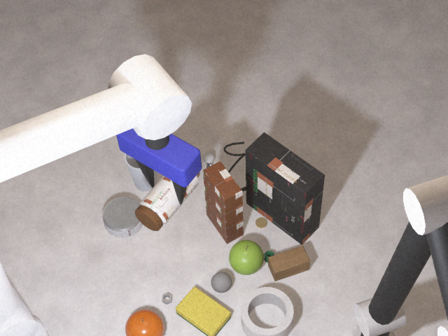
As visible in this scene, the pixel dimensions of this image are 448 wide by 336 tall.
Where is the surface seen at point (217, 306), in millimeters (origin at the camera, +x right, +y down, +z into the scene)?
(-13, 276, 1913)

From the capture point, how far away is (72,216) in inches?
81.37

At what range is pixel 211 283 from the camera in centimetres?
194.9

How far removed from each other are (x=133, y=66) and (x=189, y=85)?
2.341 ft

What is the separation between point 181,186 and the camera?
5.675 ft

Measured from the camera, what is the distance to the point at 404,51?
90.23 inches

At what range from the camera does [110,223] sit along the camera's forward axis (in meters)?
2.014

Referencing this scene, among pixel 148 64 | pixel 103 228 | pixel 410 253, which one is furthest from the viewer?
pixel 103 228

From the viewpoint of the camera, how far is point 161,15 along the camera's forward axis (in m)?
2.378

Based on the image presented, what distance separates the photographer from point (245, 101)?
2.224 meters

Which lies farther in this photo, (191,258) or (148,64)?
(191,258)

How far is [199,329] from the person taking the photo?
1.910 metres

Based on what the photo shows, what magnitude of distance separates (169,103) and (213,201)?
1.534 ft

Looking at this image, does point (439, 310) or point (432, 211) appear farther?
point (439, 310)

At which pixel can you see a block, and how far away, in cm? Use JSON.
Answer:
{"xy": [288, 263], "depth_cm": 194.4}

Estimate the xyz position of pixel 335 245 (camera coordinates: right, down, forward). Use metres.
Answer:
(0.235, 0.163, 2.010)

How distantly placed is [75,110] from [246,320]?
617 mm

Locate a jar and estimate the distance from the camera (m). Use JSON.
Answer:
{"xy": [161, 204], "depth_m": 1.791}

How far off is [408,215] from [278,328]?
0.603 m
